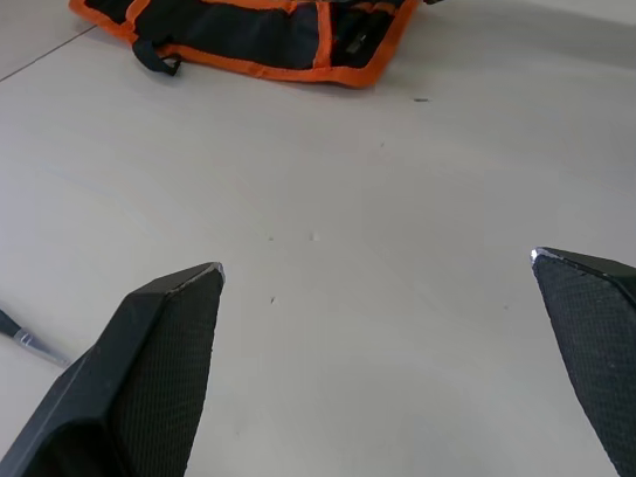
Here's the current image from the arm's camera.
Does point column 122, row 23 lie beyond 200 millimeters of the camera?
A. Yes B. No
A

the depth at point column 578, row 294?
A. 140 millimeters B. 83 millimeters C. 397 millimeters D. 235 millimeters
B

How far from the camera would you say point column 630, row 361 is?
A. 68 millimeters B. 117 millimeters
A

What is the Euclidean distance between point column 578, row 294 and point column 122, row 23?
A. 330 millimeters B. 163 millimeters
A

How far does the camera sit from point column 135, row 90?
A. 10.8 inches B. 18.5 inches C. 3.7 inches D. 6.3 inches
A

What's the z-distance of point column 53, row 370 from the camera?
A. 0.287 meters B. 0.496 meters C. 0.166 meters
C

